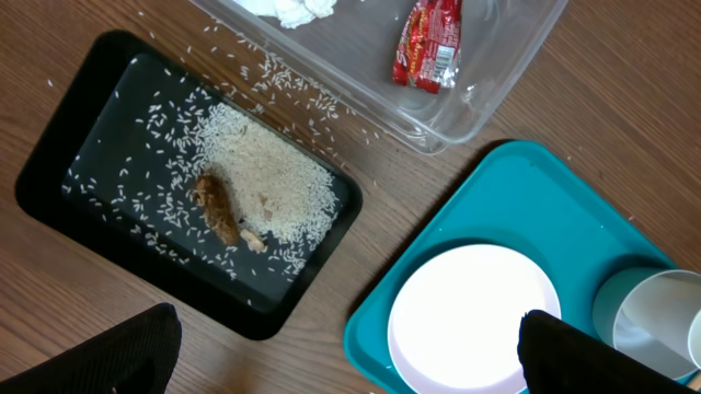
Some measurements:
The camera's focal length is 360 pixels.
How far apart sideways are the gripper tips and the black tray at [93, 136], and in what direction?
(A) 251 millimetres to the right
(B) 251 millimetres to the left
B
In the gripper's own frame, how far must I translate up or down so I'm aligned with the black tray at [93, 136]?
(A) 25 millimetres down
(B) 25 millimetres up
A
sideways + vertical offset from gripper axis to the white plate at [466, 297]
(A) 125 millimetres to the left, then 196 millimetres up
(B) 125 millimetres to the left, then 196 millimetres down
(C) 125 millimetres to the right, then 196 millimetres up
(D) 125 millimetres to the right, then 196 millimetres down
D
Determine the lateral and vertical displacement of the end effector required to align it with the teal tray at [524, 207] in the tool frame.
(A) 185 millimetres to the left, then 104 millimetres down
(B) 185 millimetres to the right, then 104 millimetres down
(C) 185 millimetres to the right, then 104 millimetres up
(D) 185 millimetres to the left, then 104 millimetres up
B
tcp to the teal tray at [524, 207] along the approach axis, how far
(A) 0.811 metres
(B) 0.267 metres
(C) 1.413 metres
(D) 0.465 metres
B
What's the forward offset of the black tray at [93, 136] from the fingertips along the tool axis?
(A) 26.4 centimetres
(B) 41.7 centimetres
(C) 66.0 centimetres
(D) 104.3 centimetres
A
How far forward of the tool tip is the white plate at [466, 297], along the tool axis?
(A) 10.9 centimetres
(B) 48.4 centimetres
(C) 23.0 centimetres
C
